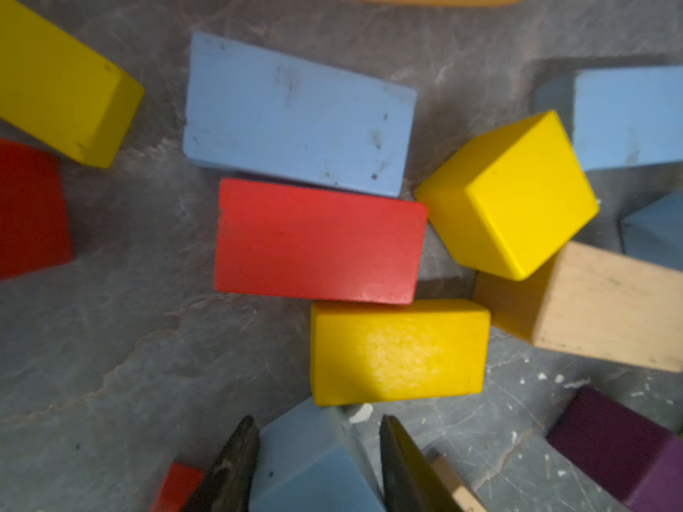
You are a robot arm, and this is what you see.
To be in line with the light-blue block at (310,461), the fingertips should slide 0.2 centimeters to the left.
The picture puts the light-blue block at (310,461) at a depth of 7.6 centimeters.
